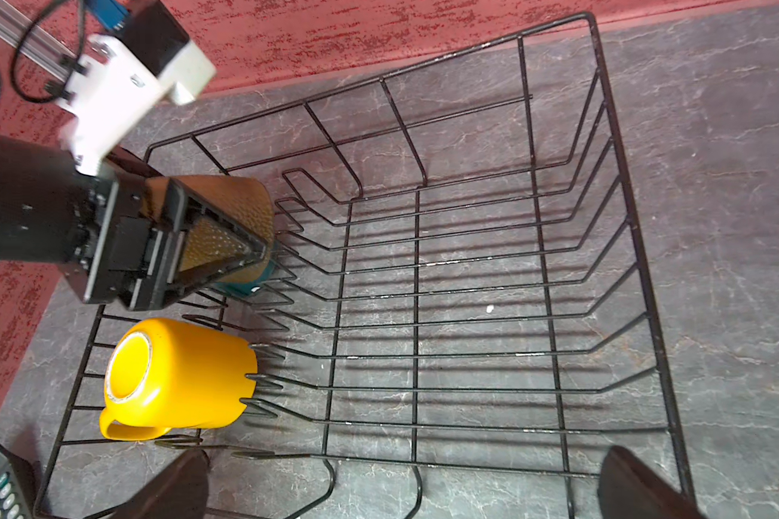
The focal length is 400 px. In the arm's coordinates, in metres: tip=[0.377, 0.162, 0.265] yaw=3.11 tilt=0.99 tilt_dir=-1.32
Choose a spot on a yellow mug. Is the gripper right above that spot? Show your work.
Yellow mug: pixel (184, 374)
Spot straight below the gripper: (527, 469)
Error right in the picture ≈ -0.239 m
Error up in the picture ≈ 0.059 m
Picture right, in the arm's axes = (cos(yaw), sin(yaw)) = (cos(3.11), sin(3.11)) = (-1.000, 0.032)
Picture up, in the arm's axes = (-sin(yaw), cos(yaw)) = (-0.032, -1.000)
Move = error right × picture right + error up × picture up = -0.239 × (-1.000, 0.032) + 0.059 × (-0.032, -1.000) = (0.237, -0.067) m
New position = tip + move = (0.377, 0.162) + (0.237, -0.067) = (0.614, 0.095) m
Distance to move = √(0.237² + (-0.067)²) = 0.246 m
Lined up (within 0.02 m)? 0.246 ≥ 0.02, so no
